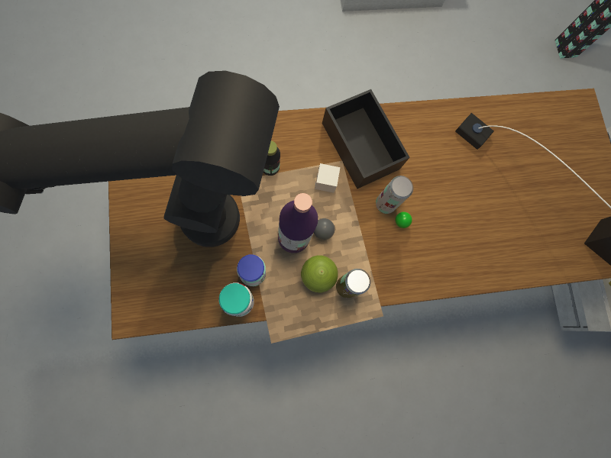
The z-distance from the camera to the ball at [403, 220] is 98 centimetres.
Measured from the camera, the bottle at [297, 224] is 77 centimetres away.
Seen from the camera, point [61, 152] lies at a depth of 50 centimetres.
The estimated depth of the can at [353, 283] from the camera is 84 centimetres.
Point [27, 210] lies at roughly 161 centimetres from the camera.
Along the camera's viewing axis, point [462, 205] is 105 centimetres out.
